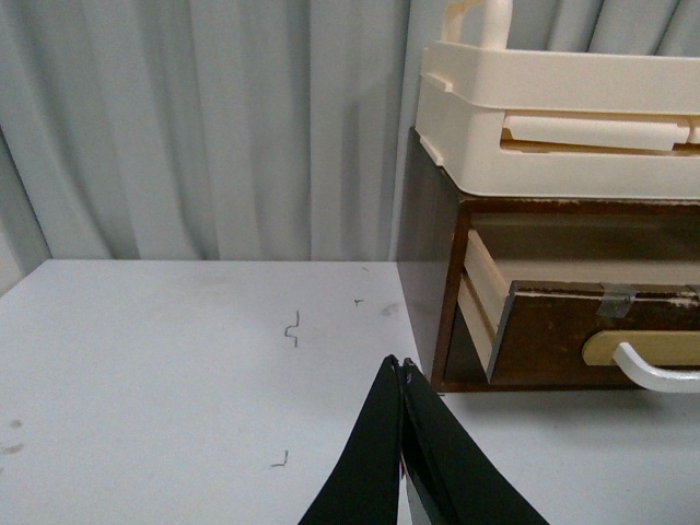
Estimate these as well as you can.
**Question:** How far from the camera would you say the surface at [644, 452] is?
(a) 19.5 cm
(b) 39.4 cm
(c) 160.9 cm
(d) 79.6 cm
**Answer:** b

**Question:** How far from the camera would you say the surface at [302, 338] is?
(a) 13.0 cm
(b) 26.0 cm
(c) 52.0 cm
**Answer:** c

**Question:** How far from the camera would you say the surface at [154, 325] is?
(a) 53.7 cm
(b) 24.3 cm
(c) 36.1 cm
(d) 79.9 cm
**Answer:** a

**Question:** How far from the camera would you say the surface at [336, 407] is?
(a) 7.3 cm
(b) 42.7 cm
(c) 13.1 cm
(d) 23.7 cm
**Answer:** b

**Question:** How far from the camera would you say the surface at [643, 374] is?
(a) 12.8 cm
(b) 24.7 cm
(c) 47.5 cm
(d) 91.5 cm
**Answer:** b

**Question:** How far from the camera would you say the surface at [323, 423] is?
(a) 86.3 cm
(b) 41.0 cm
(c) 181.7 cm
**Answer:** b

